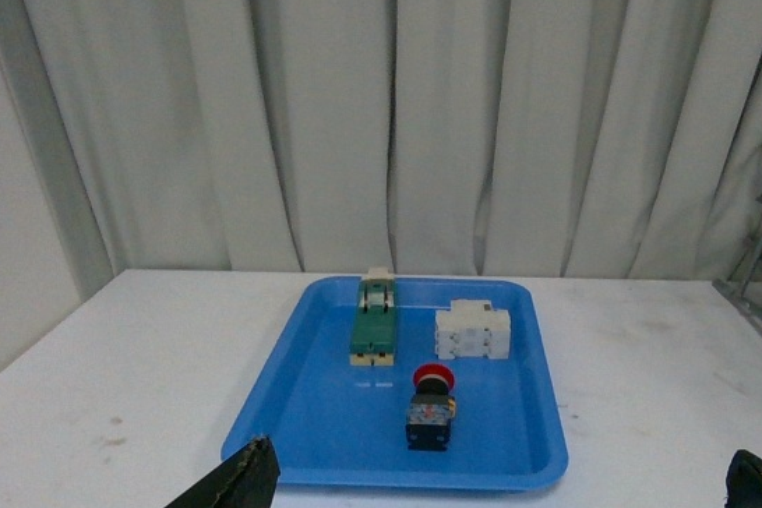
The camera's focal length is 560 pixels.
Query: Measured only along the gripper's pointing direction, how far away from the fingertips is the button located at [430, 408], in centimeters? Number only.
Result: 29.8
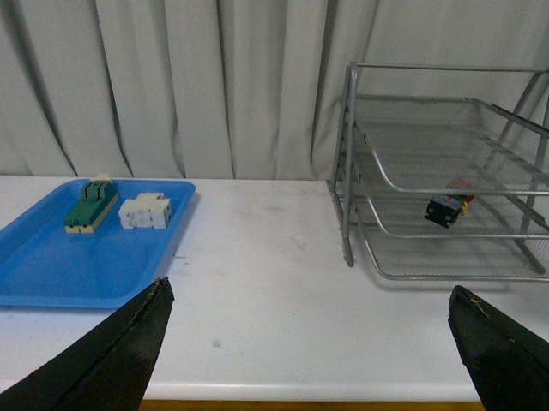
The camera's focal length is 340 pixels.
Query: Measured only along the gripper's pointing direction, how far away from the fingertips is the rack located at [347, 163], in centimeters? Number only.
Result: 40.0
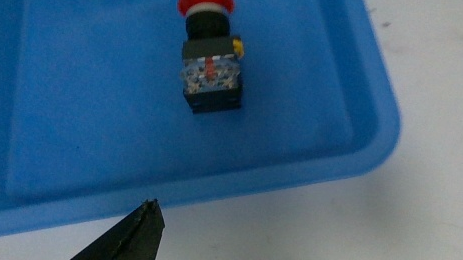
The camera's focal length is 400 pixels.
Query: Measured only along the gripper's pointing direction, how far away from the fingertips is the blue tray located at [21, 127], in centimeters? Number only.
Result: 15.8
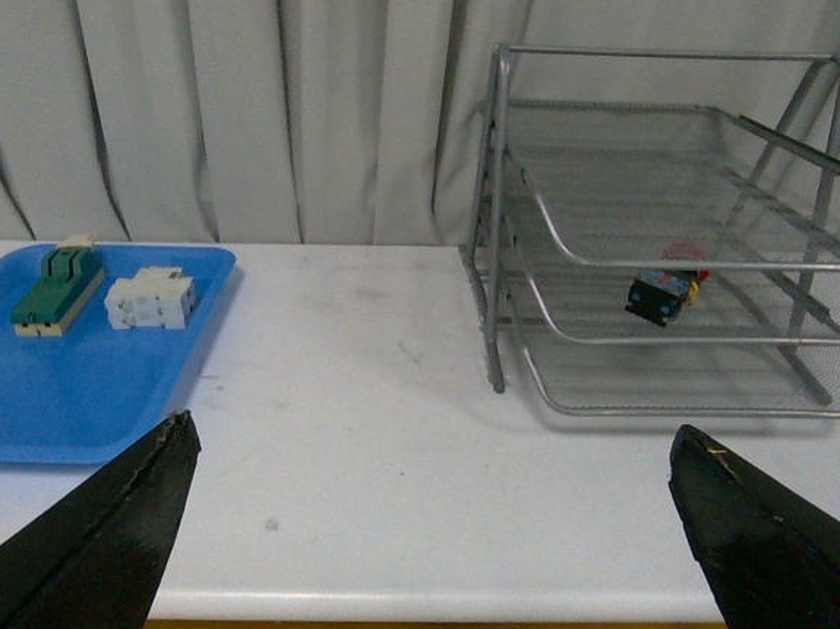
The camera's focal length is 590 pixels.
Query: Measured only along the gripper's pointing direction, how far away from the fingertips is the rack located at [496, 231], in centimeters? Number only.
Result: 39.5
